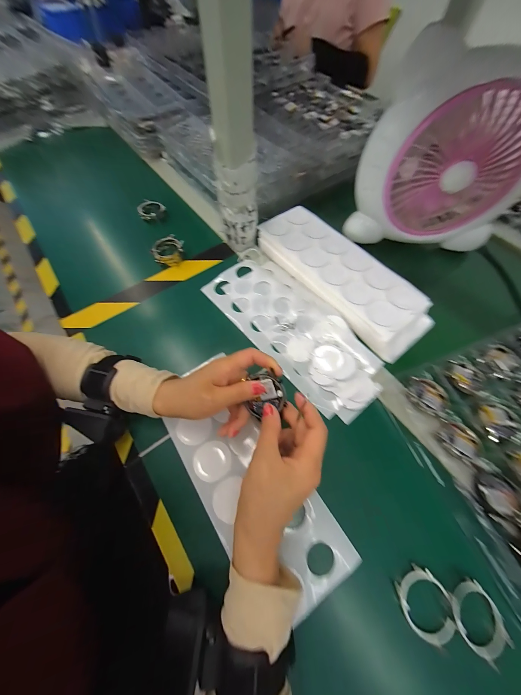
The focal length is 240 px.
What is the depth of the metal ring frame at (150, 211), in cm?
48.2
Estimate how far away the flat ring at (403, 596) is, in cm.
22.6
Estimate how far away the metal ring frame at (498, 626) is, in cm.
22.1
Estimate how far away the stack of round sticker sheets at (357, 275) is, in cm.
39.6
